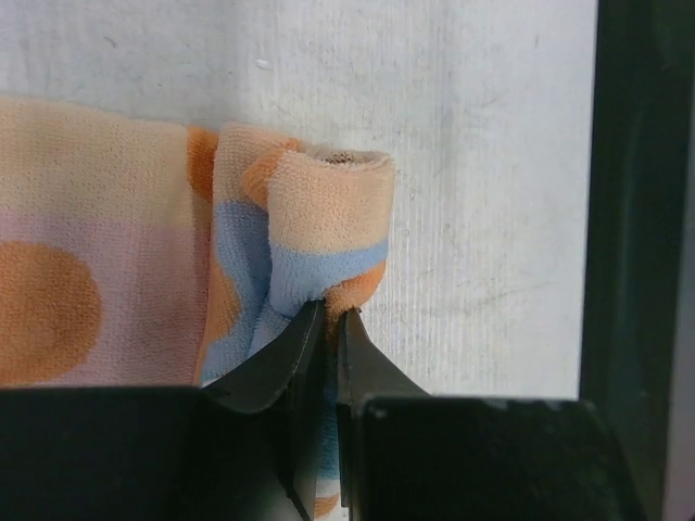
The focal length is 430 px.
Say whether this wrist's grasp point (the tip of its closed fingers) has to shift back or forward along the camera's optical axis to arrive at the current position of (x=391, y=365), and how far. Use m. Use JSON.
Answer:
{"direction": "back", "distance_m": 0.057}

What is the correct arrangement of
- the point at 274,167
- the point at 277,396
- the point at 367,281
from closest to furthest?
the point at 277,396 → the point at 274,167 → the point at 367,281

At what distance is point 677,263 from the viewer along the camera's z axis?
0.343 metres

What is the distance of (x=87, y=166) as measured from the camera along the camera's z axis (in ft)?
0.416

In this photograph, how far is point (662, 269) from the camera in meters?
0.332

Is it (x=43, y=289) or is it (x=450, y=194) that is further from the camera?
(x=450, y=194)

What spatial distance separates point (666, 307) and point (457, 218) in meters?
0.243

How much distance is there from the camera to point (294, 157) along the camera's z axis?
0.116 metres

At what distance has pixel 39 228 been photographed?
12.3 cm

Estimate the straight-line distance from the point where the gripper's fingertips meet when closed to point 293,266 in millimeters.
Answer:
30

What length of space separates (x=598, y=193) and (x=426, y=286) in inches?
6.10

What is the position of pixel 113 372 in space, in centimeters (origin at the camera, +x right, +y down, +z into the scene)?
(-7.5, 3.5, 13.7)

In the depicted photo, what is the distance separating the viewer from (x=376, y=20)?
7.22 inches

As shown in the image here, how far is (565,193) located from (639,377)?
17.3 centimetres

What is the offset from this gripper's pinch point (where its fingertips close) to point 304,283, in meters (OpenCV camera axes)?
(-0.007, -0.012, -0.019)

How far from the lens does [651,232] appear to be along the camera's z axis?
31.8 cm

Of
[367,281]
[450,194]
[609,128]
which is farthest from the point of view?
[609,128]

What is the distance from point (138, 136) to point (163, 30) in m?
0.040

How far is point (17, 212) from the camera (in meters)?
0.120

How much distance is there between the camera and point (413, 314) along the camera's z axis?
0.685 ft

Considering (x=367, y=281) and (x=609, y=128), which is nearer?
(x=367, y=281)

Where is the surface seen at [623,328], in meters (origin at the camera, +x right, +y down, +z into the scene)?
(0.204, 0.046, 0.310)

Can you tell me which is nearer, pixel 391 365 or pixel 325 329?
pixel 391 365

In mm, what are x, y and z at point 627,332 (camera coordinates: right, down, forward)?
(208, 50, 312)

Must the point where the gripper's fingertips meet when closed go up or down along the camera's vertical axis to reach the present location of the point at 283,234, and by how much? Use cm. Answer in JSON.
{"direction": "up", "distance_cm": 2.6}

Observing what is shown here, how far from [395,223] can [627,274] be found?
0.211m

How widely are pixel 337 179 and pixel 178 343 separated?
0.081m
